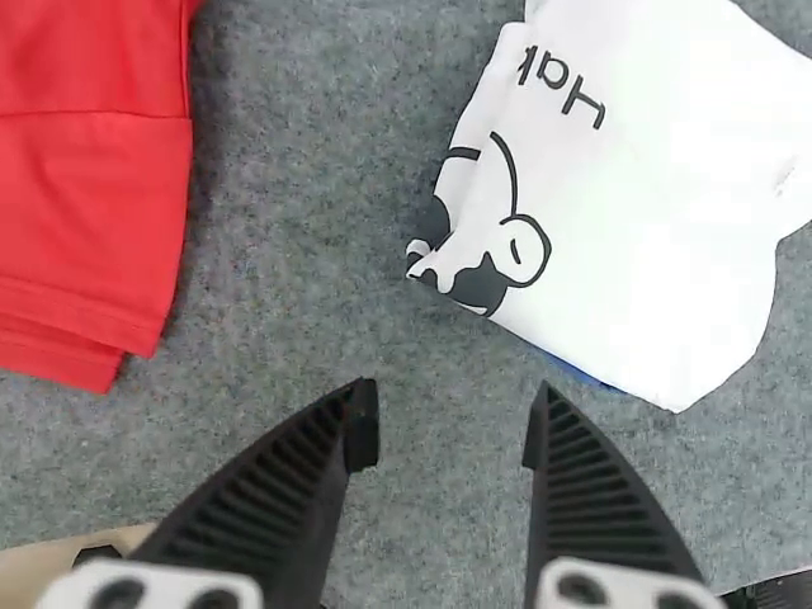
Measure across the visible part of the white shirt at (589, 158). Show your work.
Real span ≈ 13.9 cm
Edge pixels: (466, 105), (779, 240)
Span in the image = √((779 − 466)² + (240 − 105)²) = 341 px
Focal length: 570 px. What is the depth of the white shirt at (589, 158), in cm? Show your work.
Depth = focal length × real span ÷ span in the image = 570 × 13.9 ÷ 341 = 23.2 cm
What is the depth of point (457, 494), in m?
0.278
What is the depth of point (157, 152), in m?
0.230
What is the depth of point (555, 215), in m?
0.221
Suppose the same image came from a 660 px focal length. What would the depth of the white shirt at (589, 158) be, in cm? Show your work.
Depth = focal length × real span ÷ span in the image = 660 × 13.9 ÷ 341 = 26.9 cm
